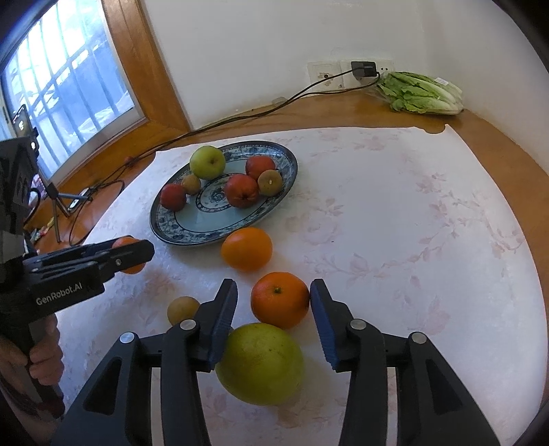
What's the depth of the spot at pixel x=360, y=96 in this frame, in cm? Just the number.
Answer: 40.1
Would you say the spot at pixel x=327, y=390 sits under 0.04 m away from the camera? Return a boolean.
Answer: false
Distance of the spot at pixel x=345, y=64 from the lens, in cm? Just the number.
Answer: 39.8
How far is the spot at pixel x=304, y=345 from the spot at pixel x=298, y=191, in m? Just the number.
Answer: 0.144
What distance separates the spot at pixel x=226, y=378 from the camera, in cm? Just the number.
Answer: 8.0
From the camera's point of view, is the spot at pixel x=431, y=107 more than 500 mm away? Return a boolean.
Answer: false
